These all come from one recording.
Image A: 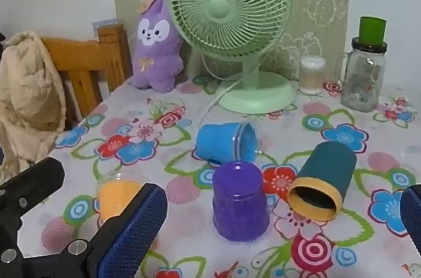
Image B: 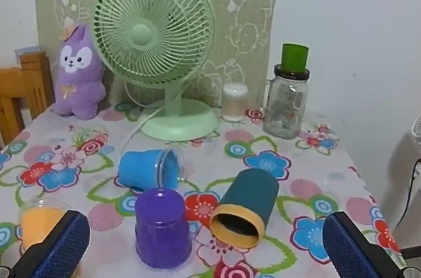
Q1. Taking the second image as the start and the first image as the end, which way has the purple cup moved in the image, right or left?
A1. right

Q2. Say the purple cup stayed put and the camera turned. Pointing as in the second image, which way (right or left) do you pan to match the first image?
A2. left

